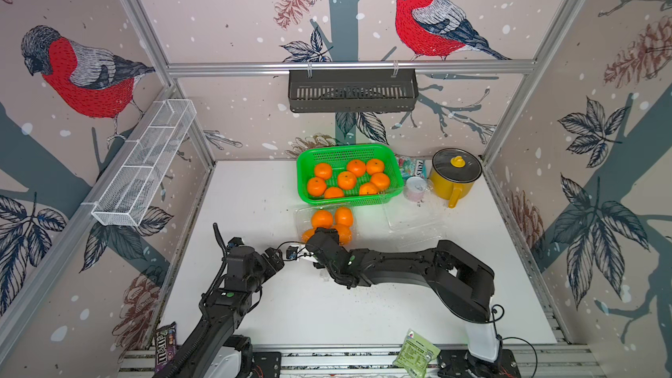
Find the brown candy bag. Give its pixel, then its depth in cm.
(166, 337), 78.7 cm
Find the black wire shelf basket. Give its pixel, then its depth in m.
(313, 91), 1.078 m
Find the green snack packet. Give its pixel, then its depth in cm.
(411, 166), 116.0 cm
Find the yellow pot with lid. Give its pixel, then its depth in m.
(454, 171), 1.026 m
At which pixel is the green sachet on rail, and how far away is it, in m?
(412, 357), 0.754 m
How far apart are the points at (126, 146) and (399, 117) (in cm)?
89.5
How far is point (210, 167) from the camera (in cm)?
126.0
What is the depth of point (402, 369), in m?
0.752
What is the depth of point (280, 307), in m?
0.880
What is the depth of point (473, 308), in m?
0.488
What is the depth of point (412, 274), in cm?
53.8
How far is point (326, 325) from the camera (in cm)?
81.8
